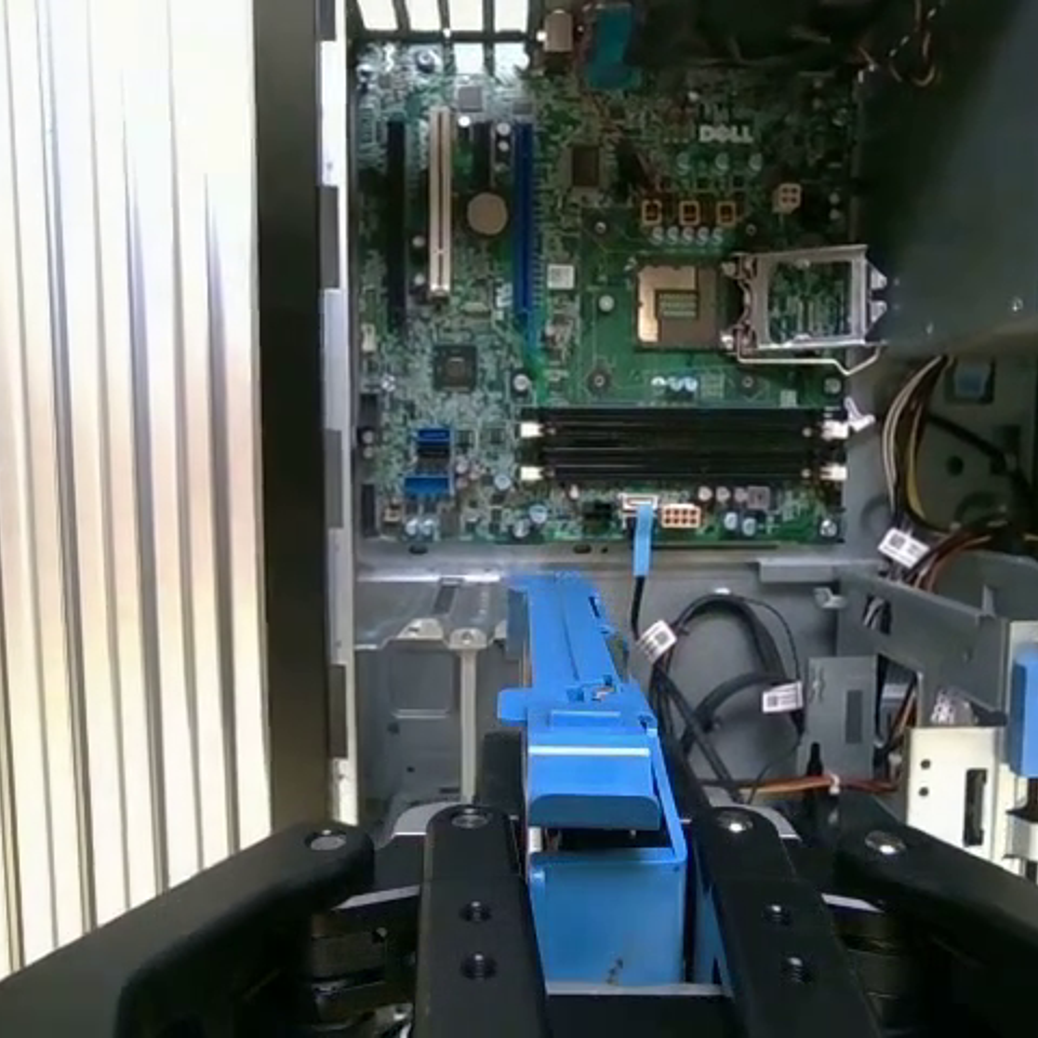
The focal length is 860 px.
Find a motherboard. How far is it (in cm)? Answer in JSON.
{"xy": [565, 210], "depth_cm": 42.0}
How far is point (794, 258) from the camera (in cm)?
41.2
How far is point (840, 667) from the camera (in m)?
0.40
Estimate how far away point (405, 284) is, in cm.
41.5
